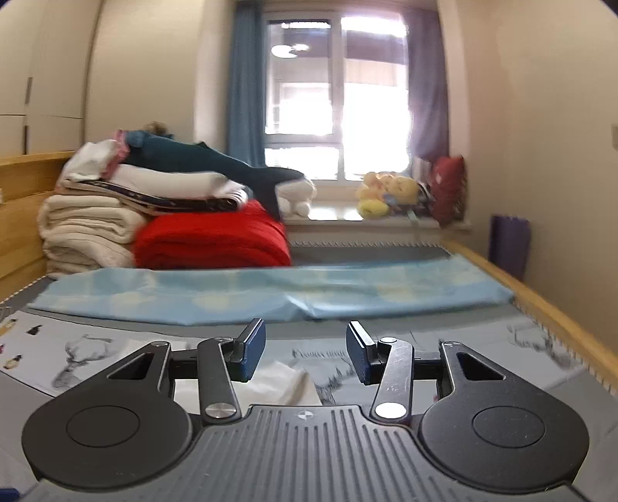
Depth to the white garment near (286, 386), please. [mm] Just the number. 526
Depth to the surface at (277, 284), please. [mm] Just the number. 939
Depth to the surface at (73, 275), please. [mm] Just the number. 902
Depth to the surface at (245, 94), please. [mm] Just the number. 1814
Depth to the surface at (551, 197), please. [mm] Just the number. 964
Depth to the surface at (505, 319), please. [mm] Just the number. 723
